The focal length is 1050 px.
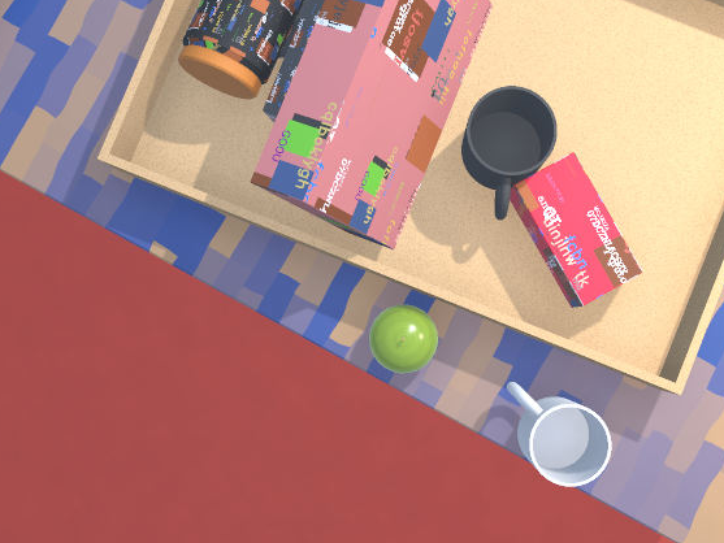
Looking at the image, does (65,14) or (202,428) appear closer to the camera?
(65,14)

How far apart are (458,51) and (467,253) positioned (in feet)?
0.674

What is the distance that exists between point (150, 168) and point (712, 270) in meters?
0.574

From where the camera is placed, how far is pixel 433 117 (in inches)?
39.56

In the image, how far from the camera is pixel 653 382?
98.6cm

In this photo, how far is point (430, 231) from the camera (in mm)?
1076

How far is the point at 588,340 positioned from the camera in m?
1.062

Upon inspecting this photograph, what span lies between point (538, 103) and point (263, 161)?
0.909 feet

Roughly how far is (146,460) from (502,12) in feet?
3.692

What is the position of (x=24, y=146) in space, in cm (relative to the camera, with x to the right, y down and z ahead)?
(-35.0, -13.0, 110.3)

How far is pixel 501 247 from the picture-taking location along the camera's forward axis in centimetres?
107.1

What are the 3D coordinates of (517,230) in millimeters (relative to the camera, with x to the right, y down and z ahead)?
(159, -42, 1072)

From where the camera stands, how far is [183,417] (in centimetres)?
187.8

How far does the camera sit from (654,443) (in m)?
1.056

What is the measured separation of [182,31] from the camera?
3.573 feet
